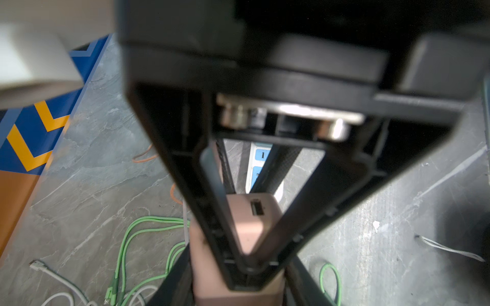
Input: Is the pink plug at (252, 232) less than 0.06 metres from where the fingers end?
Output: yes
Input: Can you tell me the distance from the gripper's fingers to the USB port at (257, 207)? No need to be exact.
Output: 3 centimetres
